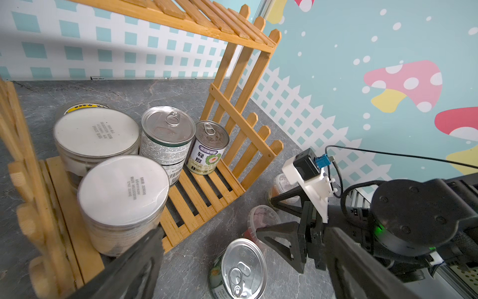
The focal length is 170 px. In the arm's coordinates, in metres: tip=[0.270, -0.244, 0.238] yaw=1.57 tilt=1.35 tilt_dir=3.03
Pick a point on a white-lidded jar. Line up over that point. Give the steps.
White-lidded jar: at (123, 189)
Going straight down, the gripper lands at: (195, 283)
Offset right in the picture ≈ -0.094 m
Offset up in the picture ≈ 0.069 m
Picture right, in the arm's axes = (cos(yaw), sin(yaw)) = (cos(1.57), sin(1.57)) = (0.001, 1.000)
Picture up, in the arm's axes = (-sin(yaw), cos(yaw)) = (-1.000, 0.001)
Move = offset right × picture right + offset up × picture up = -0.094 × (0.001, 1.000) + 0.069 × (-1.000, 0.001) = (-0.069, -0.094) m
New position = tip + move = (0.270, -0.244) + (-0.069, -0.094) = (0.201, -0.338) m
Length of the move = √((-0.069)² + (-0.094)²) = 0.117 m
Lined up before moving (within 0.02 m)? 0.117 ≥ 0.02, so no
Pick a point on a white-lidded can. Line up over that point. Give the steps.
White-lidded can: at (97, 134)
Going straight down, the gripper lands at: (195, 283)
Offset right in the picture ≈ -0.152 m
Offset up in the picture ≈ 0.128 m
Picture right, in the arm's axes = (cos(yaw), sin(yaw)) = (cos(1.57), sin(1.57)) = (0.001, 1.000)
Picture up, in the arm's axes = (-sin(yaw), cos(yaw)) = (-1.000, 0.001)
Move = offset right × picture right + offset up × picture up = -0.152 × (0.001, 1.000) + 0.128 × (-1.000, 0.001) = (-0.128, -0.152) m
New position = tip + move = (0.270, -0.244) + (-0.128, -0.152) = (0.142, -0.396) m
Length of the move = √((-0.128)² + (-0.152)²) = 0.199 m
Lined up before moving (within 0.02 m)? 0.199 ≥ 0.02, so no
